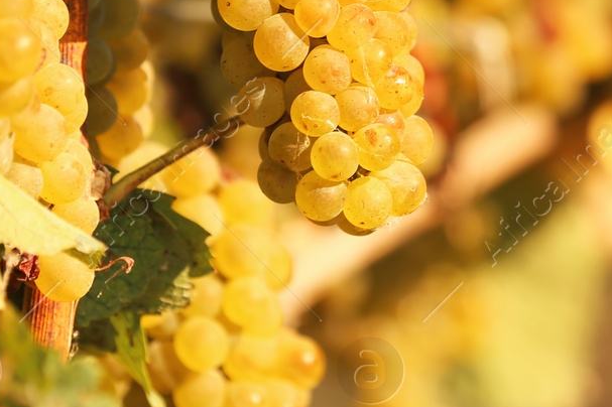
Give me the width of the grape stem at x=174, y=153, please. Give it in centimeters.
It measures about 0.4 cm.
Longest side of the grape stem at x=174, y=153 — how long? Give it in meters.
around 0.052 m
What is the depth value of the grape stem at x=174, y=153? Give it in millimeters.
530 mm or so.
